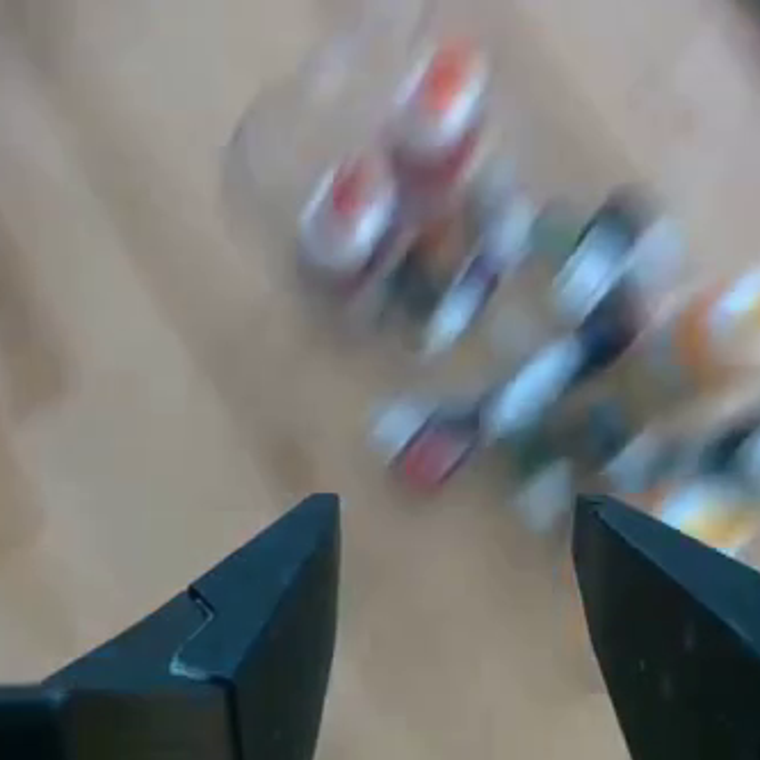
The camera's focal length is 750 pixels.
How far do I shift left or right to line up with the small food coloring bottles at (535, 386) (centimeters)? Number only. Positive means right. 5.3
For this image, determine the depth of the small food coloring bottles at (535, 386). (in centimeters) Number only. 35.9
